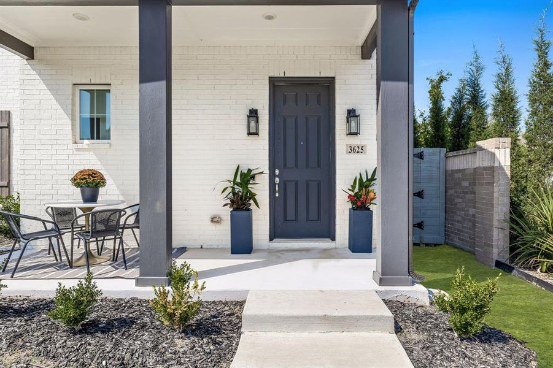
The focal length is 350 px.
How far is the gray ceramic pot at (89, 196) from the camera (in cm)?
400.4
